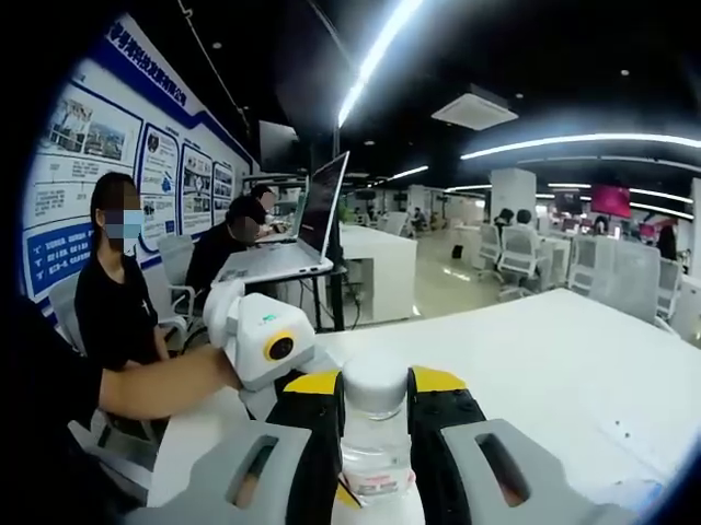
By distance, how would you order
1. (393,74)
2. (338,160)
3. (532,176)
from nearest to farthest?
(338,160) < (393,74) < (532,176)

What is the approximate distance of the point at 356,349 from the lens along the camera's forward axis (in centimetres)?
42.5

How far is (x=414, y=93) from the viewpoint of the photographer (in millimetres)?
2464

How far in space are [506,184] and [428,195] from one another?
1.83m

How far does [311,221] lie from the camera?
23.96 inches

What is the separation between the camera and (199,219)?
231.0 cm

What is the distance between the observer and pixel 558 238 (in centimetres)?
282.1

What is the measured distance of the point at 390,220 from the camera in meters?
2.82

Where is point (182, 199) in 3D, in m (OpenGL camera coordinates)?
(-2.059, 0.715, -1.800)

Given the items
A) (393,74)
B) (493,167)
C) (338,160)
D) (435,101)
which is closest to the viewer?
(338,160)

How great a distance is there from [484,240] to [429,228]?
2.06 meters

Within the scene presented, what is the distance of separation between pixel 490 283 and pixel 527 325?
10.008 ft

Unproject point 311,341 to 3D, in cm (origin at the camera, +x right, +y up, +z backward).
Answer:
(-5.3, -6.5, -18.7)

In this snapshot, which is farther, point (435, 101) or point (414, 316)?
point (435, 101)

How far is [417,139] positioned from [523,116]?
224.4cm

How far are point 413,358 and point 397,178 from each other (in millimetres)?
5160

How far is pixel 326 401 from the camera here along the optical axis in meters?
0.07

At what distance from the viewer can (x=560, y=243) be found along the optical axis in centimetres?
260.6

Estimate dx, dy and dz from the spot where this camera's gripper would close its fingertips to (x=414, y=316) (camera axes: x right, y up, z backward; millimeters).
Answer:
(395, -449, -2127)

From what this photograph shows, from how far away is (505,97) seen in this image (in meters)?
2.06

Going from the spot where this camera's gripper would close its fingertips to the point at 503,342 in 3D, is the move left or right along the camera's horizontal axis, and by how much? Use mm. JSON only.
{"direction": "right", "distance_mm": 265}

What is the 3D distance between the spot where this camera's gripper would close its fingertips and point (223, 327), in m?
0.12

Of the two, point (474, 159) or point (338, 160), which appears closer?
point (338, 160)

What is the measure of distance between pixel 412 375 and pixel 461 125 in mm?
3922

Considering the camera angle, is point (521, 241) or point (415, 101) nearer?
point (521, 241)

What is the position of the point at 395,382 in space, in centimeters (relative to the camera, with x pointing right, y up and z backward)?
(1.0, -5.4, -9.9)

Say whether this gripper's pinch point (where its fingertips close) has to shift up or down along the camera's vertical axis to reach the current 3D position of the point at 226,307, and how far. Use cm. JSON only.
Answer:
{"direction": "up", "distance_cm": 2.4}
